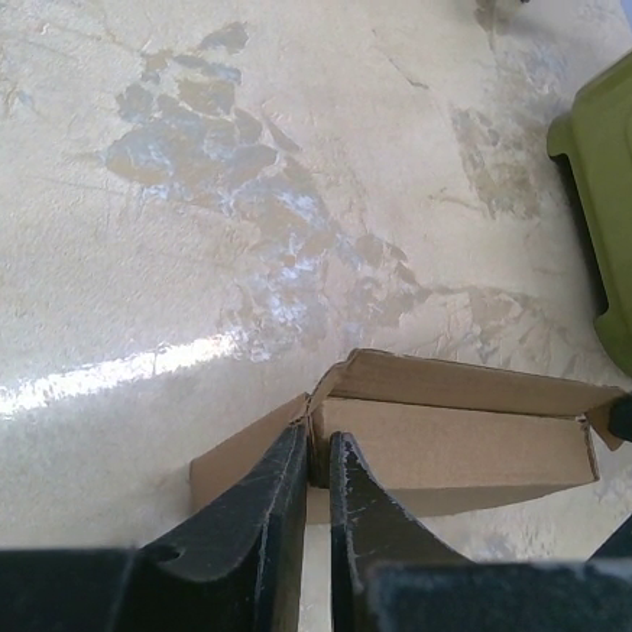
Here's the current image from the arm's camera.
[INFO] TCP to the paper box at (x=457, y=441) along tool axis: 1.5 cm
[INFO] the paper box at (x=457, y=441) left/right of gripper: right
